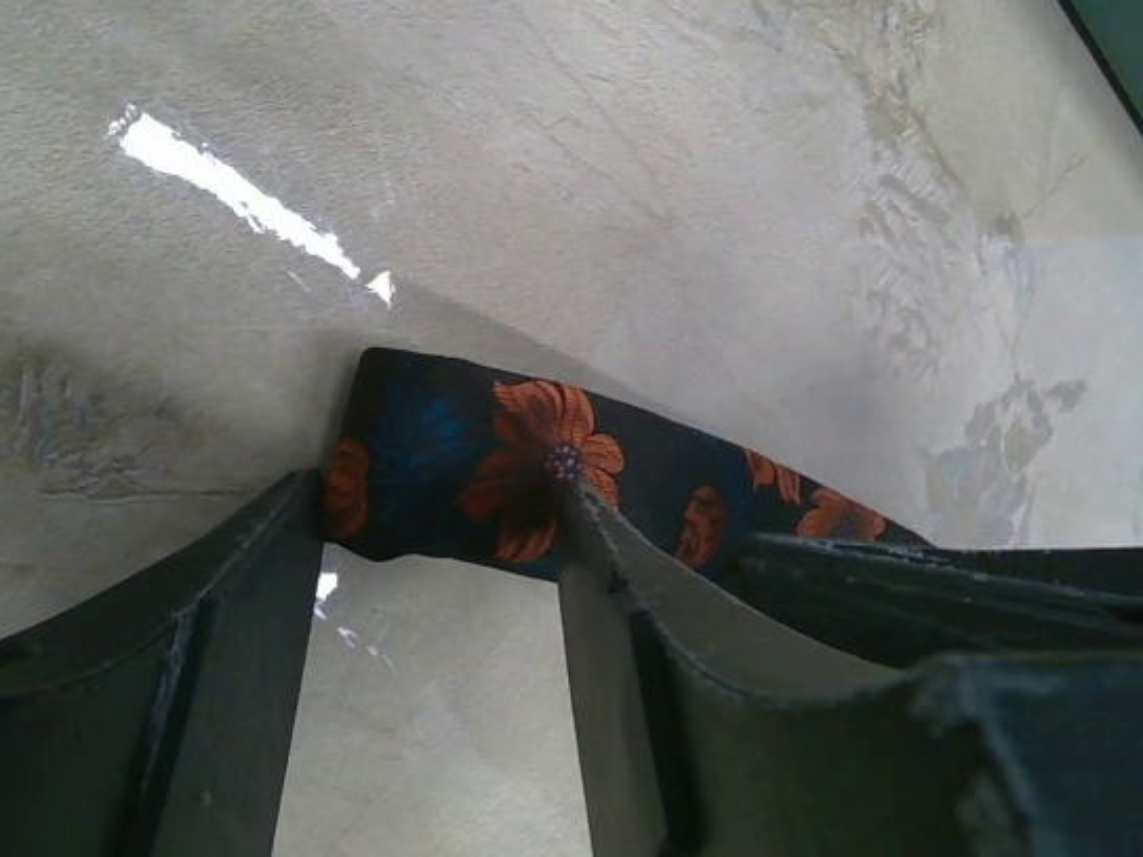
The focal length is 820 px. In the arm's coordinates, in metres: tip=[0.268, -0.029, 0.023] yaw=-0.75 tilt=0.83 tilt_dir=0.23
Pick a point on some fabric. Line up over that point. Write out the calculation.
Fabric: at (457, 451)
Spot straight below the gripper: (437, 493)
Error right in the picture ≈ 0.002 m
Error up in the picture ≈ 0.008 m
Picture right, in the arm's axes = (cos(yaw), sin(yaw)) = (cos(-0.75), sin(-0.75)) = (0.732, -0.682)
Picture up, in the arm's axes = (-sin(yaw), cos(yaw)) = (0.682, 0.732)
Move = error right × picture right + error up × picture up = 0.002 × (0.732, -0.682) + 0.008 × (0.682, 0.732) = (0.007, 0.004) m
New position = tip + move = (0.268, -0.029) + (0.007, 0.004) = (0.275, -0.025) m
Distance to move = √(0.007² + 0.004²) = 0.008 m
Already lined up (within 0.02 m)? 0.008 < 0.02, so yes
